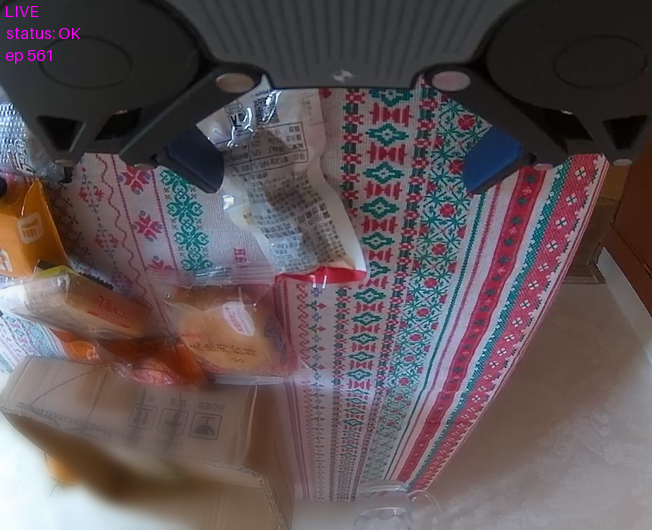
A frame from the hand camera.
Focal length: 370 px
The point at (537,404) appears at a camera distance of 51.7 cm.
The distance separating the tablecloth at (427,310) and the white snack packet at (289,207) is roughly 10.4 cm.
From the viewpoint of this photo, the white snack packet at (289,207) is 14.6 cm away.
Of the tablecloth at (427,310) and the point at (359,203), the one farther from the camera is the tablecloth at (427,310).
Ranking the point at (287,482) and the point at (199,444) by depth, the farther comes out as the point at (287,482).
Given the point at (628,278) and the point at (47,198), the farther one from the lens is the point at (628,278).
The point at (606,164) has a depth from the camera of 13.7 cm.
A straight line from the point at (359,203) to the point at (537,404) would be 55.8 cm long.
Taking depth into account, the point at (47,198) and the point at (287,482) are 32.9 cm apart.
